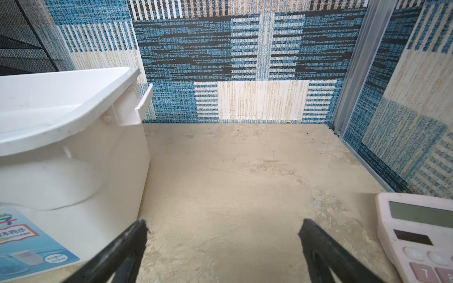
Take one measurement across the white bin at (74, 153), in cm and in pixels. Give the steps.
Actual size ≈ 25.7 cm
Edge pixels: (76, 71), (76, 255)
Size in the image = 255 − 71 = 184 px
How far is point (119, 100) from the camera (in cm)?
18.0
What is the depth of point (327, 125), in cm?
48.4
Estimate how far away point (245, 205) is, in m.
0.25
